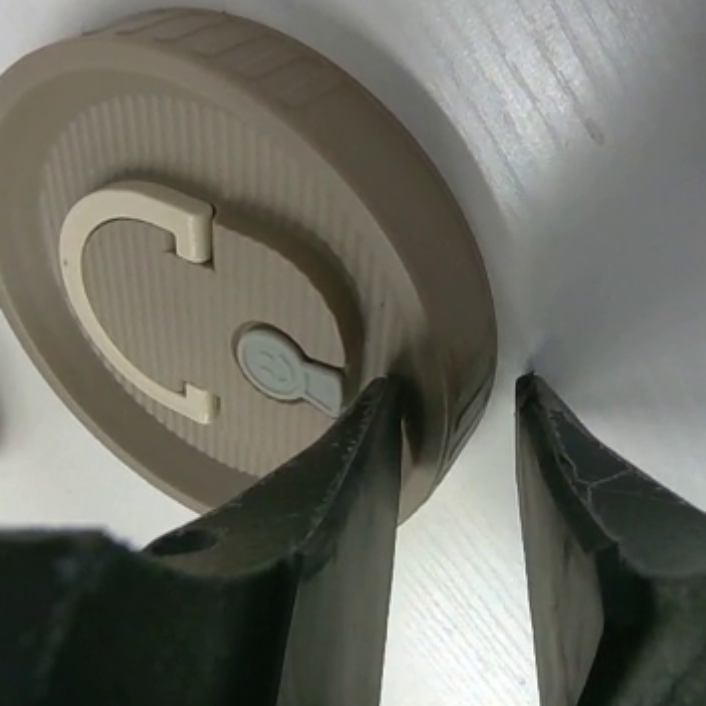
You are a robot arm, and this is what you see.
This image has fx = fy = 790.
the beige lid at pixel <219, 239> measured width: 10.3cm
